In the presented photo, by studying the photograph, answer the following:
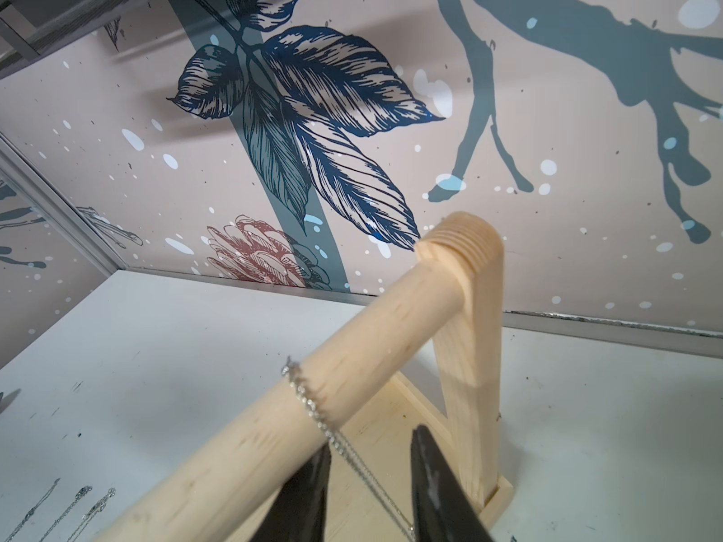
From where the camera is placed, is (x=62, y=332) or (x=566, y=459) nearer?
(x=566, y=459)

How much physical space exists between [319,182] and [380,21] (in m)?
0.172

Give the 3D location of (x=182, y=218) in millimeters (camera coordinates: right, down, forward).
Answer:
(-312, -86, 540)

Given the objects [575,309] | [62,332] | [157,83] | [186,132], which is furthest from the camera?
[62,332]

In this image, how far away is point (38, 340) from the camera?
0.597 m

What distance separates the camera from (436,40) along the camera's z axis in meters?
0.239

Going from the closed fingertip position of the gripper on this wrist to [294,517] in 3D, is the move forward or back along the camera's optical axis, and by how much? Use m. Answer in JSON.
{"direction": "back", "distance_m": 0.033}

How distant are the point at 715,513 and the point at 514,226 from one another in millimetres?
242

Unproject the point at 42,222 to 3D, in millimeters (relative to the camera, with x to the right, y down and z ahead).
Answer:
(-660, -94, 646)

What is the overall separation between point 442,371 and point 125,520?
4.44 inches

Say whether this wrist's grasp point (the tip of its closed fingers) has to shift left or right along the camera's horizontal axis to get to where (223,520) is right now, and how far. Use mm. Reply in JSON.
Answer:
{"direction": "left", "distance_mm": 32}

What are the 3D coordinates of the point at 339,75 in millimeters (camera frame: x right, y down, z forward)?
(-20, -172, 286)

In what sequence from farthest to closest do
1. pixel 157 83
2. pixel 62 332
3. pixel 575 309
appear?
pixel 62 332
pixel 157 83
pixel 575 309

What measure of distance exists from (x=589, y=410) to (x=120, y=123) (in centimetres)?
65.5

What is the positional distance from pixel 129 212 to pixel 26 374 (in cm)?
30.2

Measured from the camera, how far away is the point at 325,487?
8.9 cm

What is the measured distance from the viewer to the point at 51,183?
623mm

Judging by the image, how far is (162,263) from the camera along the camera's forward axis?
0.677m

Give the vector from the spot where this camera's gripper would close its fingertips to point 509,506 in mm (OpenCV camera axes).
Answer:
(113, 123, 142)

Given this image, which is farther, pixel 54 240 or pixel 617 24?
pixel 54 240

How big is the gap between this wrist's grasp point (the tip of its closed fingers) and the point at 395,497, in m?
0.213

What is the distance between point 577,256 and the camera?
1.003 feet

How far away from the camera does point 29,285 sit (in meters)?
0.637

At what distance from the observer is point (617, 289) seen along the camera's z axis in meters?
0.311

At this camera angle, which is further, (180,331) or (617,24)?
(180,331)

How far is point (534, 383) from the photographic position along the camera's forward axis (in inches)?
11.57

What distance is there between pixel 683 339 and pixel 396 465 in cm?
30.4
